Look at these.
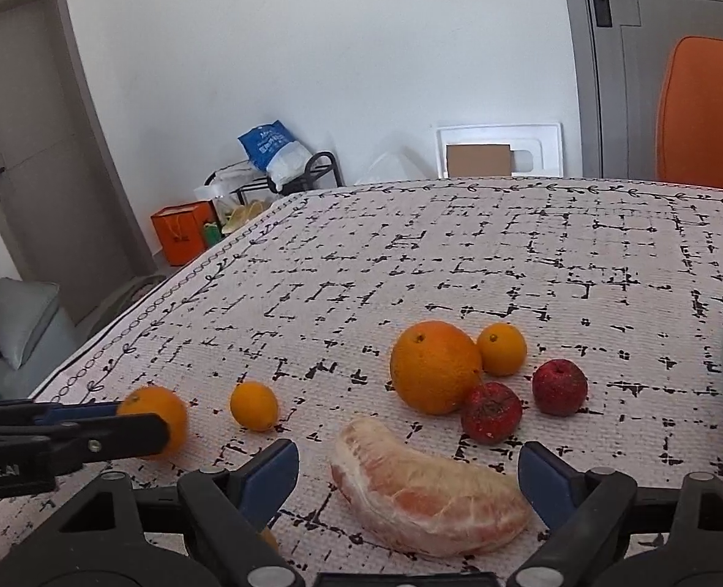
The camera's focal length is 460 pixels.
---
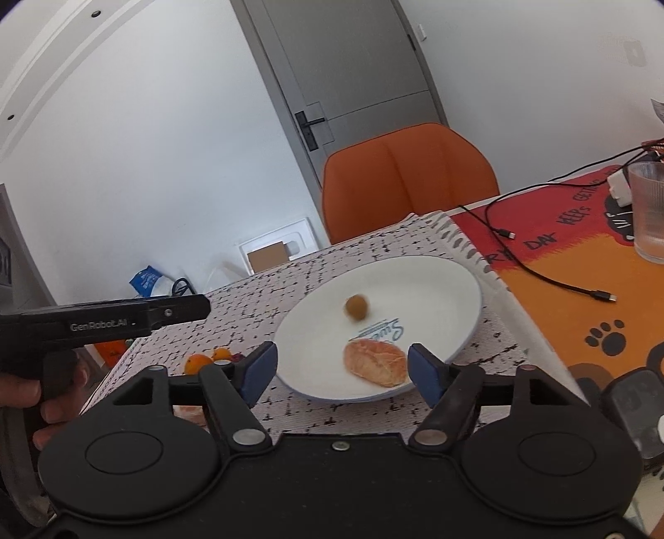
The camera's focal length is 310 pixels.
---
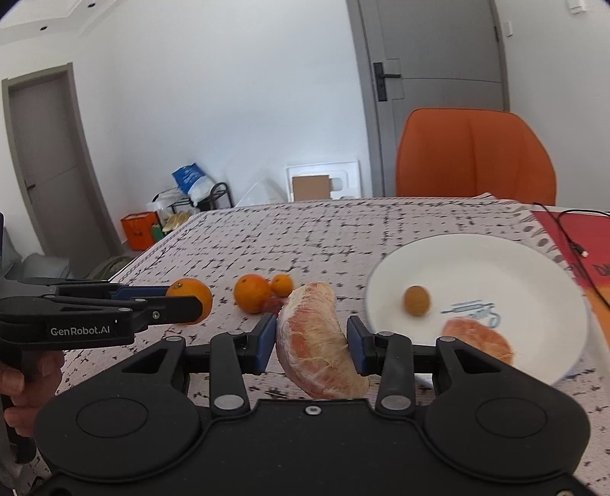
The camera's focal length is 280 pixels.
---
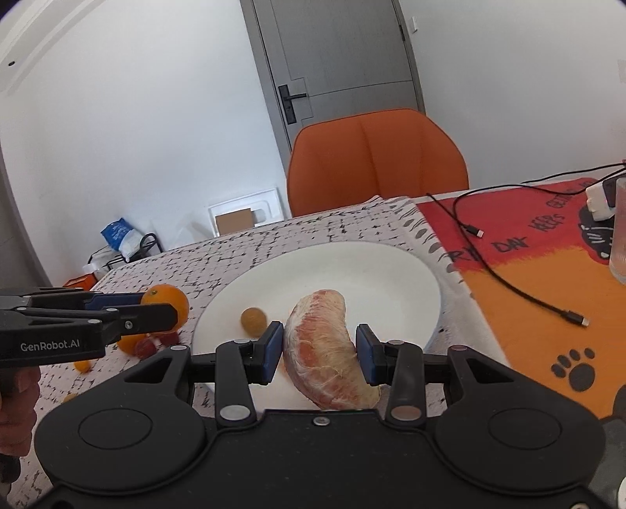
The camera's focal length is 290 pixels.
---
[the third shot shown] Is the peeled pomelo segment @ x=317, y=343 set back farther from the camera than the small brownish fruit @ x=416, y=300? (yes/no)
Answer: no
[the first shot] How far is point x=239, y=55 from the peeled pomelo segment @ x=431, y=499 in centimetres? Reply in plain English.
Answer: ~213.6 centimetres
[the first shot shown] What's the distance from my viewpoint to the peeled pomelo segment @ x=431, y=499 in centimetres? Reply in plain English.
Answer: Approximately 14.1 centimetres.
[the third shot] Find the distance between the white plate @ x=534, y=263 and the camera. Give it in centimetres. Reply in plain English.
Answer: I'd say 22.7 centimetres.
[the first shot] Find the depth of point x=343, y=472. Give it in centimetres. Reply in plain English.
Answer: Roughly 16.4 centimetres.
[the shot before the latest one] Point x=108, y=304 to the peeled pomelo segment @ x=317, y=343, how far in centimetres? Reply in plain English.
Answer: Around 11.9 centimetres.
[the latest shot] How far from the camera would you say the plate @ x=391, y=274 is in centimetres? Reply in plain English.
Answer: Roughly 26.3 centimetres from the viewpoint.
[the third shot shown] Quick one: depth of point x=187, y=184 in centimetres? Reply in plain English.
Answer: Roughly 181.8 centimetres.
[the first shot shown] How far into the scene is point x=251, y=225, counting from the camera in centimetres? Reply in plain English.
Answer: Point x=251, y=225 sits about 50.1 centimetres away.
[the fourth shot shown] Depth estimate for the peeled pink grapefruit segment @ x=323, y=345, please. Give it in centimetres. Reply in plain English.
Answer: About 11.9 centimetres from the camera.
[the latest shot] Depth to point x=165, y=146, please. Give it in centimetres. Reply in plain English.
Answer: 156.9 centimetres from the camera.
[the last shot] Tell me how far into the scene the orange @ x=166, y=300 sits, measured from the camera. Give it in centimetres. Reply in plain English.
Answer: I'd estimate 18.1 centimetres.
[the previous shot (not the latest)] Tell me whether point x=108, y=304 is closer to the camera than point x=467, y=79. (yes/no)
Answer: yes
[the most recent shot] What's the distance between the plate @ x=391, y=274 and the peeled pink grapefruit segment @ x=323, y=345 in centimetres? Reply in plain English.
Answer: Somewhere around 15.9 centimetres.
